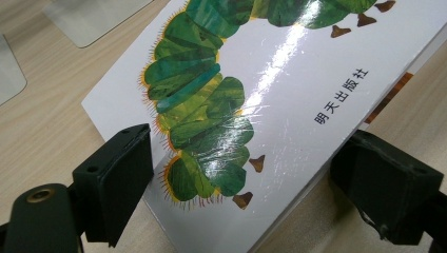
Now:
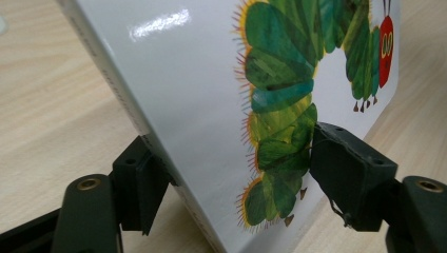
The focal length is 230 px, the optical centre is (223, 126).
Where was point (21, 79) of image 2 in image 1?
[32, 123]
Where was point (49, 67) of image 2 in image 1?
[51, 107]
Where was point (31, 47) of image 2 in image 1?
[40, 94]
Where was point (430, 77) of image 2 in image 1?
out of view
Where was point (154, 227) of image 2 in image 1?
[124, 242]
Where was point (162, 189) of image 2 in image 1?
on the gripper
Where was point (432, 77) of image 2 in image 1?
out of view
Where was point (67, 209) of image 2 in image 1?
on the gripper
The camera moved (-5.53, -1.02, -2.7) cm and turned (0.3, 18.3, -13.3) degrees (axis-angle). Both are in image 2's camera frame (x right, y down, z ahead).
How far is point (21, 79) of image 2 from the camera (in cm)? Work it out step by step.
Match in image 1: (32, 123)
Lens distortion: small
With the camera's turn undone = (32, 123) rotated by (-0.3, -18.3, 13.3) degrees = (-134, 49)
Parallax in x = -134 - 21 = -155 px
Pixels from centre = -134 - 223 = -357 px
Depth = (focal length * move right - pixels from centre * move ahead) / parallax = (230 * (-5.53) - (-357) * (-2.7)) / (-155) = (-1271.9 - 963.9) / (-155) = -2235.8 / (-155) = 14.4 cm
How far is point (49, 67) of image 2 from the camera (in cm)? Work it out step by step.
Match in image 1: (51, 107)
Lens distortion: small
With the camera's turn undone = (51, 107) rotated by (-0.3, -18.3, 13.3) degrees = (-91, 36)
Parallax in x = -91 - 49 = -140 px
Pixels from centre = -91 - 223 = -314 px
Depth = (focal length * move right - pixels from centre * move ahead) / parallax = (230 * (-5.53) - (-314) * (-2.7)) / (-140) = (-1271.9 - 847.8) / (-140) = -2119.7 / (-140) = 15.1 cm
